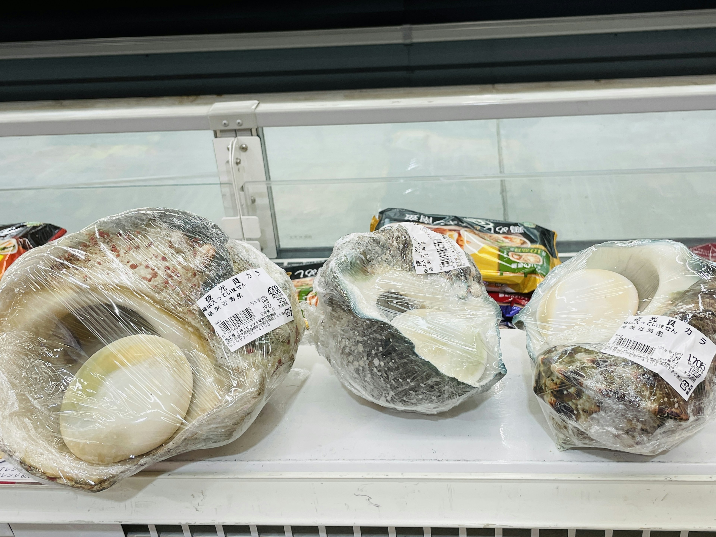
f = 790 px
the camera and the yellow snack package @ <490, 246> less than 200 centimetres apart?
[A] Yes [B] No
A

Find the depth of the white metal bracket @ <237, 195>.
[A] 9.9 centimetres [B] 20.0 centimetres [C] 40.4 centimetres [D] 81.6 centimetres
D

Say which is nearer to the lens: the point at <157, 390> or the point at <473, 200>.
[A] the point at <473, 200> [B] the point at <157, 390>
B

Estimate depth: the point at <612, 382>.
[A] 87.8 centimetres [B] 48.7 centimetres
B

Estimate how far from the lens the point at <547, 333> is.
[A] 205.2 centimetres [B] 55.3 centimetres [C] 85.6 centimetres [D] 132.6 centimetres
B

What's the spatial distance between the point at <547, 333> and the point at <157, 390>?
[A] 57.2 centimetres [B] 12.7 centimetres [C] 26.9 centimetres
C

